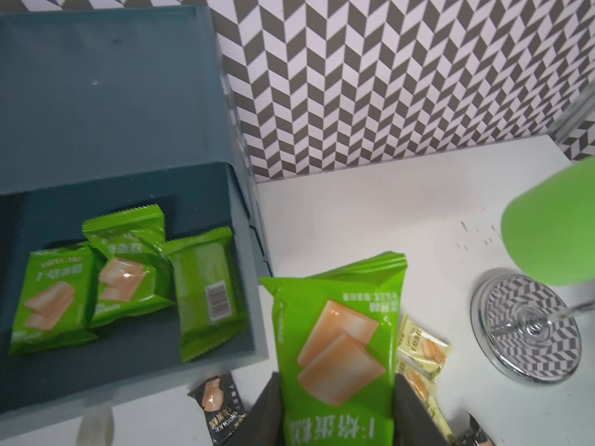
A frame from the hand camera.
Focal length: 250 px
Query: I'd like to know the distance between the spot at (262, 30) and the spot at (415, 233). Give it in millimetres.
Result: Straight line: 353 millimetres.
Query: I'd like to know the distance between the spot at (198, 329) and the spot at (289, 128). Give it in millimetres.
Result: Straight line: 324 millimetres.
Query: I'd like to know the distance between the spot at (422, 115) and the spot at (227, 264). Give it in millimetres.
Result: Straight line: 435 millimetres.
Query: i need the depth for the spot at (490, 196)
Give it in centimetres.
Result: Depth: 45.0 centimetres.
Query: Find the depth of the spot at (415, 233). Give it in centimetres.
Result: 41.7 centimetres.
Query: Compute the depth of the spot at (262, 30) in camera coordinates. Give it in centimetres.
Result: It's 30.7 centimetres away.
